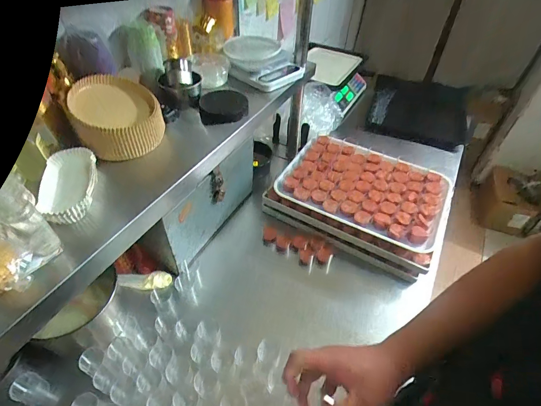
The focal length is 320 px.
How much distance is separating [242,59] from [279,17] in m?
0.462

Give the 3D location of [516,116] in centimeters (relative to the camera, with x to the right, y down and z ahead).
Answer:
(140.0, -49.2, 182.8)

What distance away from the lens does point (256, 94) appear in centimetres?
80.5

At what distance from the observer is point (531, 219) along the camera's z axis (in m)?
1.763

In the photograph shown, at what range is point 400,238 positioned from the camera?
73.8cm

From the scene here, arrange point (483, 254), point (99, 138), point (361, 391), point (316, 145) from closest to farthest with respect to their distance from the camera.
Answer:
point (361, 391), point (99, 138), point (316, 145), point (483, 254)

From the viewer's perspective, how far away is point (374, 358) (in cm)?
39.6

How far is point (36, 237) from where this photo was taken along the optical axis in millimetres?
423

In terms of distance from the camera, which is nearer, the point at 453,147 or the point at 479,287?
the point at 479,287

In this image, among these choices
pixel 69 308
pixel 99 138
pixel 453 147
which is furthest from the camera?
pixel 453 147

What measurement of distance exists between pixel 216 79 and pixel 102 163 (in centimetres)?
35.1

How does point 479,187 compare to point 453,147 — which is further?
point 479,187

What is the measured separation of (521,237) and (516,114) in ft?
2.274

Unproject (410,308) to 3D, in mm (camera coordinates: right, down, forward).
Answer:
(322, 243, 738)

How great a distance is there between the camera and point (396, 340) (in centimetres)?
40.9

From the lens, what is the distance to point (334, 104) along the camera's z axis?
1.161m

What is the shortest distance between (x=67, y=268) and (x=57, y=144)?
0.745 feet

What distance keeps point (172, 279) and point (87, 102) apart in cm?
42.4

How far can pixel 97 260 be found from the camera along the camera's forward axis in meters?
0.664

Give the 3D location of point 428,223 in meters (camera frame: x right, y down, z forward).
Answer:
(0.380, 0.048, 0.772)

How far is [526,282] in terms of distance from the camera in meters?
0.376

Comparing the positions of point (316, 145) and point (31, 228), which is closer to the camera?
point (31, 228)

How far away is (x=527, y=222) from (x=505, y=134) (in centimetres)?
52.7
